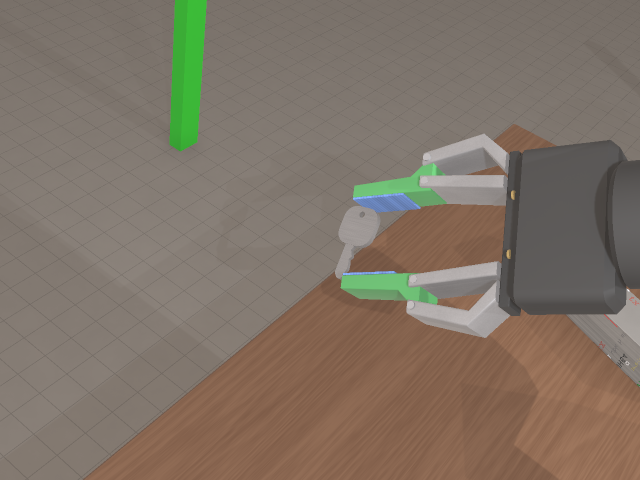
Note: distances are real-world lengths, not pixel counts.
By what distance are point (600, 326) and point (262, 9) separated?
6.218 ft

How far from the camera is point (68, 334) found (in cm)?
145.0

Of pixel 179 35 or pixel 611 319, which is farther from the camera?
pixel 179 35

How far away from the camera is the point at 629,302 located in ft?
2.528

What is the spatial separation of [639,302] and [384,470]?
1.011 ft

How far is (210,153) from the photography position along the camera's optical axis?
1894 mm

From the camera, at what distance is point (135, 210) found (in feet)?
5.619

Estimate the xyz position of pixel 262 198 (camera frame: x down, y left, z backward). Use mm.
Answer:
(-91, 126, -1804)

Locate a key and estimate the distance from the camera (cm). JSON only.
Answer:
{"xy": [356, 234], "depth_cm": 50.7}

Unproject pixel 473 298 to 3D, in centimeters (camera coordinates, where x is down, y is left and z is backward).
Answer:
(5.7, -14.9, -79.6)

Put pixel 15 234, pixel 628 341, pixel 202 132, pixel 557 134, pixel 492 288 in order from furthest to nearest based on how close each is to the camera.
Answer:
pixel 557 134 > pixel 202 132 > pixel 15 234 > pixel 628 341 > pixel 492 288

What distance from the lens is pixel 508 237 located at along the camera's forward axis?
44.3 cm

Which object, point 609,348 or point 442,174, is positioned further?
point 609,348

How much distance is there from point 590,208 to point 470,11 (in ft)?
7.787

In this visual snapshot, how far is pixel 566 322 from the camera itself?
792 mm

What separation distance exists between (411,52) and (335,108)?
0.415 metres

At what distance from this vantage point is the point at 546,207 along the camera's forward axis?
42.9 centimetres

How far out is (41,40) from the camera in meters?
2.133
